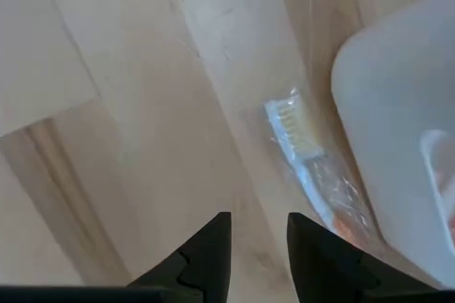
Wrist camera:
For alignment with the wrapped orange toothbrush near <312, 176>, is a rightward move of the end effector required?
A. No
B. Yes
B
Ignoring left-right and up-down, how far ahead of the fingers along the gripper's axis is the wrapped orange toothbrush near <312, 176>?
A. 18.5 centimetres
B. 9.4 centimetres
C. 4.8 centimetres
C
